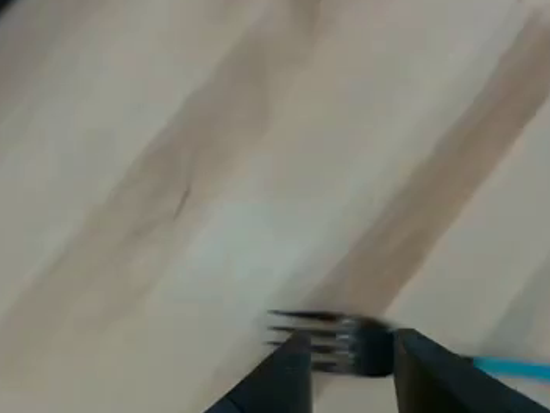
Q: How far are the gripper fingertips from the fork in centimeters? No need to be exact.
A: 11 centimeters.
